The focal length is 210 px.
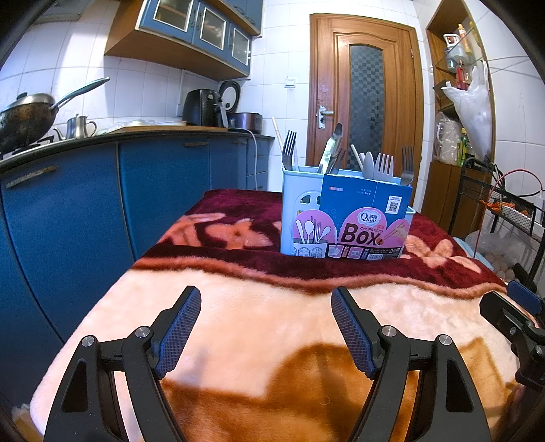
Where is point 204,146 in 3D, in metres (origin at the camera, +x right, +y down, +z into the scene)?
(-0.277, -0.378, 0.832)

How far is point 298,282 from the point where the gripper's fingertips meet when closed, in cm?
9.0

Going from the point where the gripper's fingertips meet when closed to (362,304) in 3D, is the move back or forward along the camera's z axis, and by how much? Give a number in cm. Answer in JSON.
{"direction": "forward", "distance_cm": 4.8}

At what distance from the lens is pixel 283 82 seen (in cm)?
130.6

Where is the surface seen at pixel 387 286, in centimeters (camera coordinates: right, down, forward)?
(13.2, 6.0, 20.2)

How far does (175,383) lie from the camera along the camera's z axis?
10.4 centimetres

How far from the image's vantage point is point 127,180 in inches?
20.34

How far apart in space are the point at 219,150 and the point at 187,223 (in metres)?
0.728

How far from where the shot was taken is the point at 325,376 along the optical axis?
0.378 feet

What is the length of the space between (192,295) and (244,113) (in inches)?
57.31

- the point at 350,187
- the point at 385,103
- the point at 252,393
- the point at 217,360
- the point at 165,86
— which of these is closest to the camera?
the point at 252,393

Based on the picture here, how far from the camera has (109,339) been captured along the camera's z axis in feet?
0.399

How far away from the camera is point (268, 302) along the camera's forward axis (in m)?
0.185

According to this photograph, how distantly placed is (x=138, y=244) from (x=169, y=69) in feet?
3.888

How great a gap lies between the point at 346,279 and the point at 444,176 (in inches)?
45.77

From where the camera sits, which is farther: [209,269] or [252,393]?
[209,269]

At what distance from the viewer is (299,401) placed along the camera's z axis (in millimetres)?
99

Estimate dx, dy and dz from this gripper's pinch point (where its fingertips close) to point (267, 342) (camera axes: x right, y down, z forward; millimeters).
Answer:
(0, 49, 14)

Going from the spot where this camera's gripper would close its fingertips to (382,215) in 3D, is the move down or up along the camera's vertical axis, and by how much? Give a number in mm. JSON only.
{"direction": "up", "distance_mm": 56}

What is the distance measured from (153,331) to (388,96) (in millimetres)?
1691

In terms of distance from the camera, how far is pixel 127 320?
0.478ft

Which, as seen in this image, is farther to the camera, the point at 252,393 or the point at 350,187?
the point at 350,187

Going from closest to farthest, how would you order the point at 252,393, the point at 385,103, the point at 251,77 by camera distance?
1. the point at 252,393
2. the point at 385,103
3. the point at 251,77

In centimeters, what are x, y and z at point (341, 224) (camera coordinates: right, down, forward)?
(8.7, -1.0, 23.9)

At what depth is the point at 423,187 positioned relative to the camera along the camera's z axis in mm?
1199

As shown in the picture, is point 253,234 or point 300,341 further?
point 253,234

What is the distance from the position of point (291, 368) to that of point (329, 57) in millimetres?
1740
